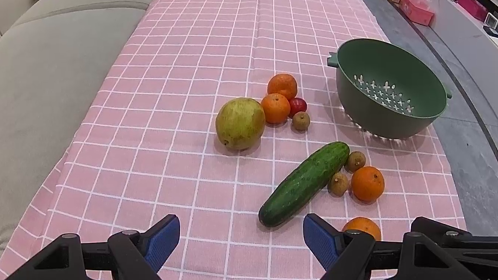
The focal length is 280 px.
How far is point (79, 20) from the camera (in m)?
0.646
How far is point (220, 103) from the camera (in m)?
0.405
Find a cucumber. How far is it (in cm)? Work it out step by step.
Location: (305, 184)
Edges: (292, 171), (315, 194)
Size in pixels = sqrt((315 - 292)^2 + (194 - 171)^2) = 33 px
Real size ≈ 3.5 cm
Depth = focal length * real size / size in pixels = 280 * 3.5 / 33 = 29.7 cm
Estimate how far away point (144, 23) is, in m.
0.602
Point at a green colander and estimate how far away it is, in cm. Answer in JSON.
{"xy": [362, 69], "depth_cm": 43.5}
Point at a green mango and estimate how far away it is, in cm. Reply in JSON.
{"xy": [240, 124], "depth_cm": 31.4}
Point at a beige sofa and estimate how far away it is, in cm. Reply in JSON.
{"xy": [36, 73], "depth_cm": 48.8}
